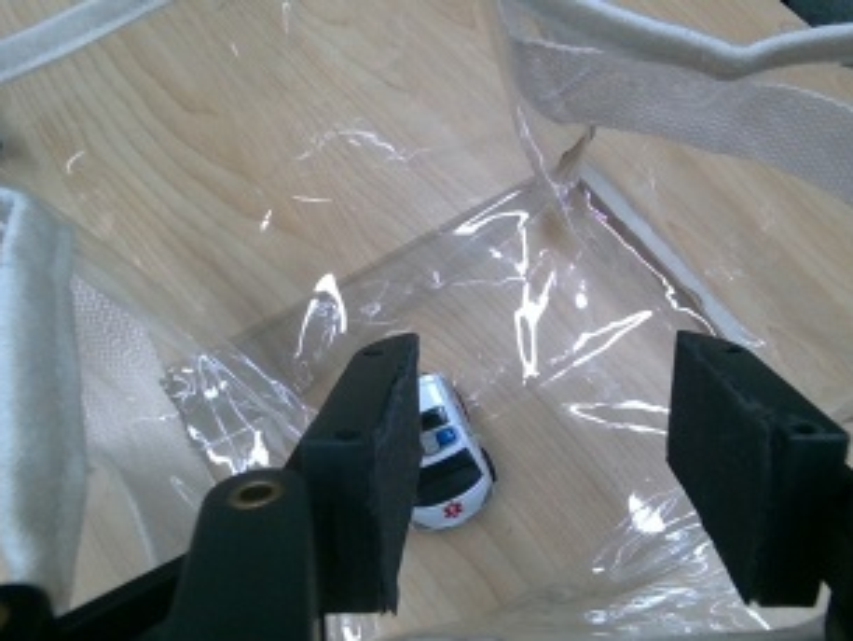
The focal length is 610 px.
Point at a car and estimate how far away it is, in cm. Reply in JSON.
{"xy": [446, 454], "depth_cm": 23.2}
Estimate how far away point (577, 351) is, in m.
0.29
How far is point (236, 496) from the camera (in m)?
0.07
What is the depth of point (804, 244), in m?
0.33
